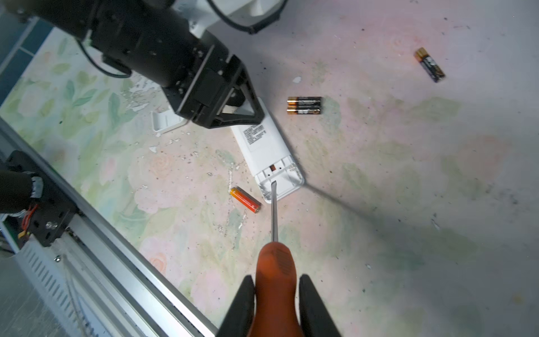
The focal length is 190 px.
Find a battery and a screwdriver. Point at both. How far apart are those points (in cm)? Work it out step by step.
Battery: at (427, 62), depth ≈ 22.2 cm
Screwdriver: at (276, 320), depth ≈ 7.1 cm
Gap in the image plane ≈ 25.0 cm
Depth gap = 22.2 - 7.1 = 15.1 cm
Straight-line distance = √(gap in the image plane² + depth gap²) = √(25.0² + 15.1²) = 29.2 cm
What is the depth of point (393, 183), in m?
0.213
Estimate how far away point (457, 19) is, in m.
0.234
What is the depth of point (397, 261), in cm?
19.8
